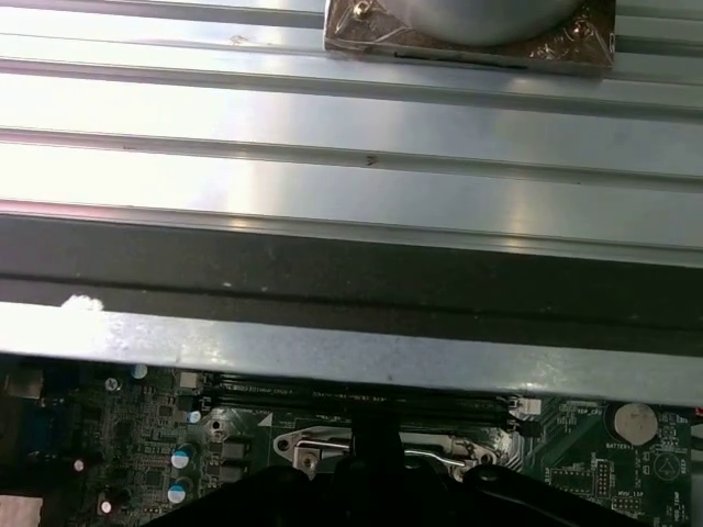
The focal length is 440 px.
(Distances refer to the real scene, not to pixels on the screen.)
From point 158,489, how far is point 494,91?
265 mm

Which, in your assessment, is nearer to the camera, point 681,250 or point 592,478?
point 592,478

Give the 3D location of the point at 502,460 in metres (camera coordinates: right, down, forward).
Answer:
(0.071, 0.089, 0.200)

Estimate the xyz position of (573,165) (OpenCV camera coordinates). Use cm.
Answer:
(12.3, -5.7, 23.7)

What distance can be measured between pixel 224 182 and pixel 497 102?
0.157 metres

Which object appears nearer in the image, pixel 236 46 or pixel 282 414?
pixel 282 414

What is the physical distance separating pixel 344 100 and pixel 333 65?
0.071 feet

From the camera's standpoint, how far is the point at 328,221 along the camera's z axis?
9.29 inches

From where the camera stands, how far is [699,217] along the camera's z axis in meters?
0.233

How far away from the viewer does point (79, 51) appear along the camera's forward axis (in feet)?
0.795

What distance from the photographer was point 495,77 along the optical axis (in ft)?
0.795

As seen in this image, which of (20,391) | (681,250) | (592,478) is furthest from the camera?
(681,250)

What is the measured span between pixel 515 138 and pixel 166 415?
0.228 m

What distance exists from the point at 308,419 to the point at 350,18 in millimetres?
209

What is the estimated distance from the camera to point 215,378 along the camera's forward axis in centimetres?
19.6

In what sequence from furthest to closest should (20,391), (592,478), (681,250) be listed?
(681,250) > (592,478) > (20,391)

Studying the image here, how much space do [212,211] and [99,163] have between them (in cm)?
6.8

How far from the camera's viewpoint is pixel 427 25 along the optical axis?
0.745 feet

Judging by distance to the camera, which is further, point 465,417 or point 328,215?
point 328,215

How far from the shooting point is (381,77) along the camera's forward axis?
243 millimetres

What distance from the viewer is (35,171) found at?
23.2 cm

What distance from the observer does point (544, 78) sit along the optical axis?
0.242m

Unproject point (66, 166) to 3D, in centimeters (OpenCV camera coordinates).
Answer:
(-15.3, -5.5, 23.3)
